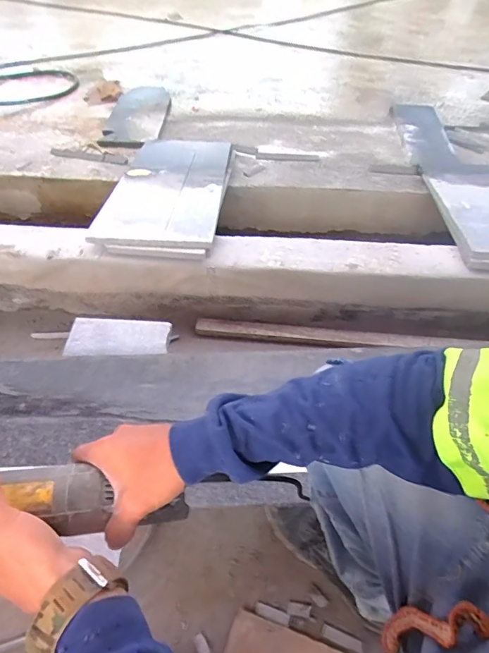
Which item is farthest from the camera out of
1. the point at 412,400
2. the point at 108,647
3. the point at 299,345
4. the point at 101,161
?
the point at 101,161

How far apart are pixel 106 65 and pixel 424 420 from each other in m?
2.039

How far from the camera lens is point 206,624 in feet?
2.366

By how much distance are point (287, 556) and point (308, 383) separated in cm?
55.5

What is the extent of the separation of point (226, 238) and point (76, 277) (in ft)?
1.248

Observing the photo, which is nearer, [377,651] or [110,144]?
[377,651]

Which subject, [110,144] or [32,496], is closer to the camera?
[32,496]

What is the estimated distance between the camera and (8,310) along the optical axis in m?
1.129

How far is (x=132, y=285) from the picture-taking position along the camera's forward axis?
41.68 inches

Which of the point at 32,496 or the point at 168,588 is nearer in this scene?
the point at 32,496

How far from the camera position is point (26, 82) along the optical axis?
1655 mm

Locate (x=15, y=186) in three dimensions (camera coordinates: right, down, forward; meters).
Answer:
(-0.698, -0.426, 1.288)

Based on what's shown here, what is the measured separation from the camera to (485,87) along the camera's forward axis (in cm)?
166.0

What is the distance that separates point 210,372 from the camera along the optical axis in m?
0.759

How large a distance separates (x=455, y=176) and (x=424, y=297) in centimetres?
44.5

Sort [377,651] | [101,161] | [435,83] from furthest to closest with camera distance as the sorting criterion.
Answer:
[435,83]
[101,161]
[377,651]

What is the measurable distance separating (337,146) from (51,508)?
4.525 ft

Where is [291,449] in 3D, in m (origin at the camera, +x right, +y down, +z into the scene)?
(0.039, 0.102, 0.351)

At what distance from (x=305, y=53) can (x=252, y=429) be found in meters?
2.042

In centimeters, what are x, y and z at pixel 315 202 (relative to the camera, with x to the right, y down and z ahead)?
(21.5, -37.5, 128.3)

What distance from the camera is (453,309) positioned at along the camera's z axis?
1.043 m

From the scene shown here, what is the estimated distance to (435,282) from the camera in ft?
3.208

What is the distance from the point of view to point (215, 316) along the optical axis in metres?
1.100
